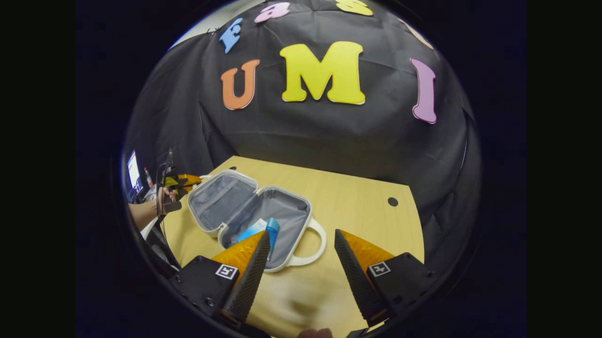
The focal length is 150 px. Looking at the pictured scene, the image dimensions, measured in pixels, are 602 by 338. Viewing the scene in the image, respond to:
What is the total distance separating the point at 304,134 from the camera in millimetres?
672

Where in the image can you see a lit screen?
[133, 172]

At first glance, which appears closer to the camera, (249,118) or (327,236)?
(327,236)

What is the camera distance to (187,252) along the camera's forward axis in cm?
35.3

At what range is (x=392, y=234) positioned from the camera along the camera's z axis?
0.420 meters

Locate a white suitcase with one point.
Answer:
(220, 200)

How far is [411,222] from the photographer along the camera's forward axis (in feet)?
1.442

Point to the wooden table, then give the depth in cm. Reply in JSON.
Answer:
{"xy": [357, 206], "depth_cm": 53.6}

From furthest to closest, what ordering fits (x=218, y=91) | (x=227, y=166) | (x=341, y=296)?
(x=227, y=166)
(x=218, y=91)
(x=341, y=296)

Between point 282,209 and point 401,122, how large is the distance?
0.594 meters

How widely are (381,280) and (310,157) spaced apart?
704 millimetres

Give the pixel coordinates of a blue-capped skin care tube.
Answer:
(271, 229)

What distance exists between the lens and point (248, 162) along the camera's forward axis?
797 millimetres

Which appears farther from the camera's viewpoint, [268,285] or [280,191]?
[280,191]

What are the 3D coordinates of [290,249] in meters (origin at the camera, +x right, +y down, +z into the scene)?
(-0.020, 0.184, 0.344)

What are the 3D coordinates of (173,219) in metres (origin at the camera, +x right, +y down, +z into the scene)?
(-0.509, 0.169, 0.452)

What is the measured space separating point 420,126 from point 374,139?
0.227 metres

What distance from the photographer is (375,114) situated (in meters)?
0.498

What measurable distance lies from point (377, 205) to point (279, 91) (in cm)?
68.2

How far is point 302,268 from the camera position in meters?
0.356

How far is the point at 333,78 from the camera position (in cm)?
46.3
